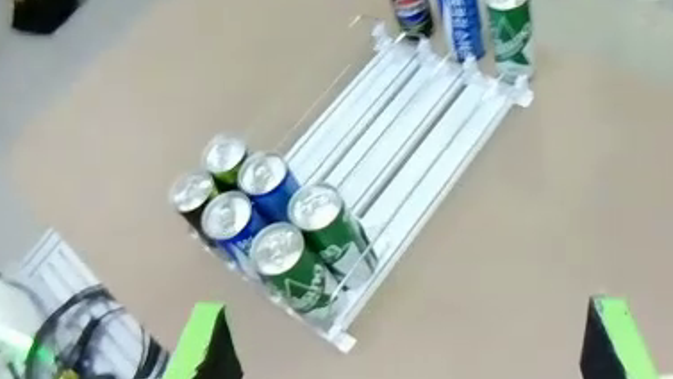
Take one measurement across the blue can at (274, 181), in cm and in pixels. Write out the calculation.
True span ≈ 4.5 cm
Endpoints: (252, 200), (288, 170)
Span in the image = √((288 - 252)² + (200 - 170)²) = 47 px
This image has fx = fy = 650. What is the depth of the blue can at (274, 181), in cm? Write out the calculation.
Depth = focal length × true span / span in the image = 650 × 4.5 / 47 = 62.2 cm
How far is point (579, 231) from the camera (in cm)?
66.6
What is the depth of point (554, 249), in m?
0.661
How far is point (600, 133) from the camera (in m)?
0.740
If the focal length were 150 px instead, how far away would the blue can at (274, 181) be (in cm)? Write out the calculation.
Depth = focal length × true span / span in the image = 150 × 4.5 / 47 = 14.4 cm
